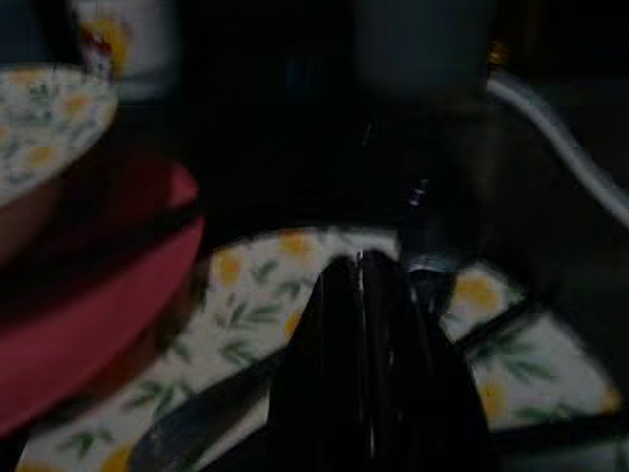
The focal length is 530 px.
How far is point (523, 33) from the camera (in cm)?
46.0
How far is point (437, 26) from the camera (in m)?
0.380
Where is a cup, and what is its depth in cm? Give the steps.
Pixel: (126, 17)
Edges: (80, 47), (179, 28)
Span in pixels = sqrt((179 - 80)^2 + (47 - 28)^2) = 101 px
Physical span: about 7.6 cm
Depth = focal length * physical span / span in pixels = 530 * 7.6 / 101 = 39.9 cm
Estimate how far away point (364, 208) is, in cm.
29.0
